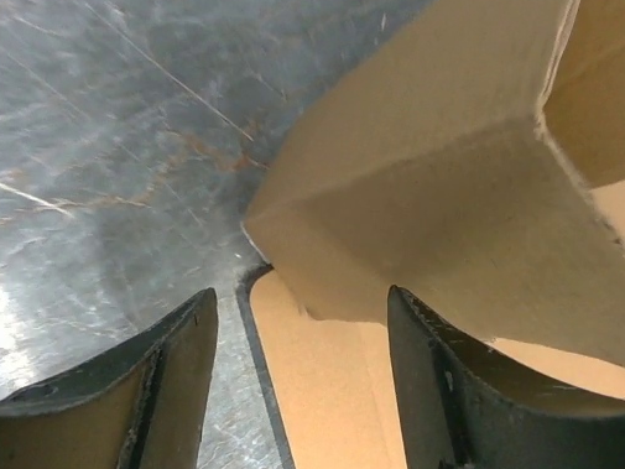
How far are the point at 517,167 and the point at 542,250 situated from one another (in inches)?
0.84

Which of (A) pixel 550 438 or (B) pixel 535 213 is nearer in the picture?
(A) pixel 550 438

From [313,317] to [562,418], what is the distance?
20.6cm

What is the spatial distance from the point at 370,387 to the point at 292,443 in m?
0.052

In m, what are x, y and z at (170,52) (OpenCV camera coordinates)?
(-0.065, -0.083, 0.222)

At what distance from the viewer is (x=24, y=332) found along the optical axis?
0.199 metres

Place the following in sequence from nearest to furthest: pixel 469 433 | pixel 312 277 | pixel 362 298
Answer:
pixel 469 433 < pixel 362 298 < pixel 312 277

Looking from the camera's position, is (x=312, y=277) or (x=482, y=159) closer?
(x=482, y=159)

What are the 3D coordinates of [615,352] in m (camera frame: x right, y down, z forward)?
(0.067, 0.026, 0.106)

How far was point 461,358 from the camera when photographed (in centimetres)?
9.1

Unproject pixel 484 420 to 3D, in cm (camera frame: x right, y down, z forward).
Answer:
(2.5, 2.7, 6.9)

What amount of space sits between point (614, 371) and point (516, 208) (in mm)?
326

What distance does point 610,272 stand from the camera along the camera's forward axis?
0.300 feet

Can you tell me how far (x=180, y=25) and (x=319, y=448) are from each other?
0.221 meters

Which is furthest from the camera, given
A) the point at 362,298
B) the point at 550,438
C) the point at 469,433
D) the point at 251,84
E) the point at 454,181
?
the point at 251,84

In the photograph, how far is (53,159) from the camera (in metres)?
0.203

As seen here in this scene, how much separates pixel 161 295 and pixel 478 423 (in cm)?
17.7

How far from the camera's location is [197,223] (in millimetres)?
228

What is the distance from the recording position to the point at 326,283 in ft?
0.674

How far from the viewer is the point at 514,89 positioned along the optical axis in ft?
0.286

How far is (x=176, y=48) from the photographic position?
0.732ft

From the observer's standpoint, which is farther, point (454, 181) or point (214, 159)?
point (214, 159)

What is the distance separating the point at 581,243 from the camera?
9.2cm
